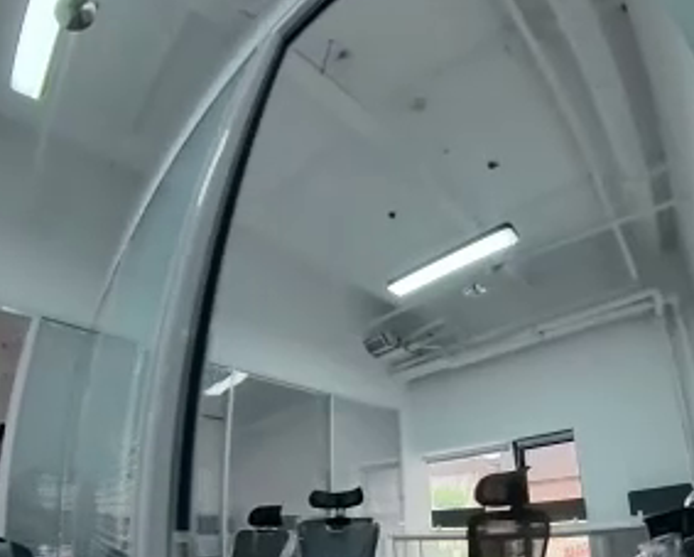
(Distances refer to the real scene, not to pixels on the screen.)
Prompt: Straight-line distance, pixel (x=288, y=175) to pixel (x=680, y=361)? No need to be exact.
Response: Roughly 412 centimetres.

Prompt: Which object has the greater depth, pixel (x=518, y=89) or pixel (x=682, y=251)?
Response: The farther one is pixel (x=682, y=251).

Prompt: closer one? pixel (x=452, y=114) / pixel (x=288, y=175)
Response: pixel (x=452, y=114)

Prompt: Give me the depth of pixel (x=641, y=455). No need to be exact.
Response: 255 centimetres or so.

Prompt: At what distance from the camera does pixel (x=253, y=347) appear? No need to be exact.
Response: About 377 centimetres.

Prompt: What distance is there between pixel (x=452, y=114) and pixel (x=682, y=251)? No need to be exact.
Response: Roughly 271 centimetres.

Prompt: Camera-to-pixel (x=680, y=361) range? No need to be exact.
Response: Maybe 268 centimetres.

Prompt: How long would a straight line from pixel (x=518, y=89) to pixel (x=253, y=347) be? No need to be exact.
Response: ~321 centimetres

